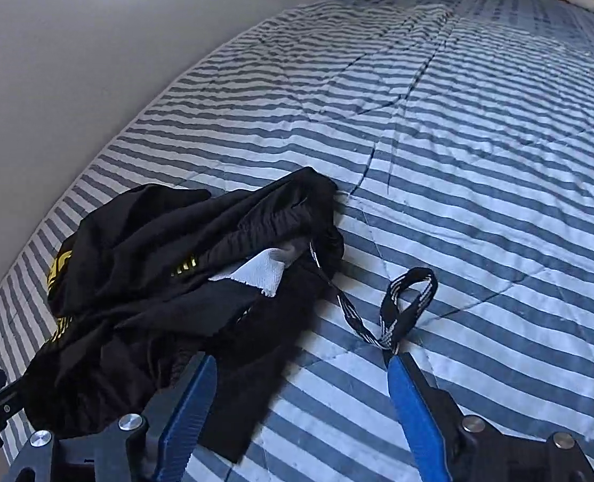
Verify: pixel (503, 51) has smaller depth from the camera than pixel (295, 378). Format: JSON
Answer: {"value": false}
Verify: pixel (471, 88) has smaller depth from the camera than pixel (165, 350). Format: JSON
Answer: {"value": false}
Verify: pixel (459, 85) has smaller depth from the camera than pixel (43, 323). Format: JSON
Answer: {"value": false}
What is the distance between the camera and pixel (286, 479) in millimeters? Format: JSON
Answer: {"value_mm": 138}
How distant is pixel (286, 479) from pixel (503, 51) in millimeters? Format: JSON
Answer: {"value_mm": 583}
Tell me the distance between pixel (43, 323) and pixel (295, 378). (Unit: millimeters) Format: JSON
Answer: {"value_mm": 305}
